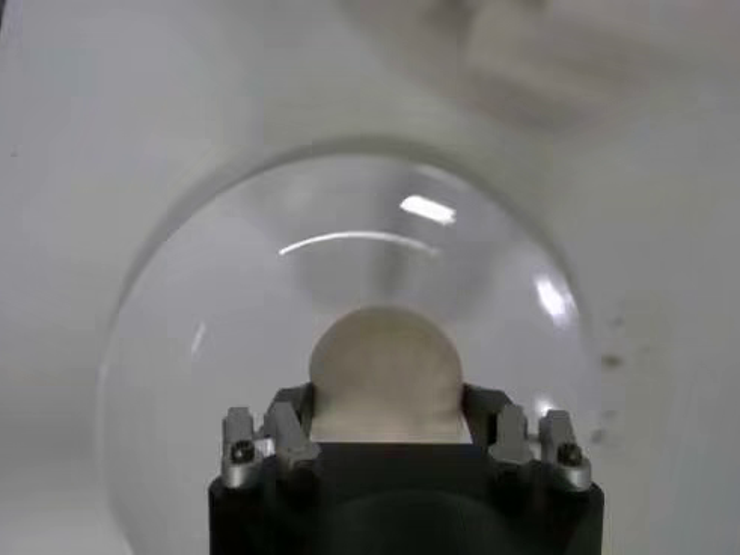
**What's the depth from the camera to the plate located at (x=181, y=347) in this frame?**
315 mm.

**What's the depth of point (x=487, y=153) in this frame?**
360 mm.

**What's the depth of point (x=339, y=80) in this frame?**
343 mm.

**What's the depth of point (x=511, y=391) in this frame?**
347 mm.

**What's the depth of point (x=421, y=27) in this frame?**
353 mm.

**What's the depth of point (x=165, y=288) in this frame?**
305 mm.

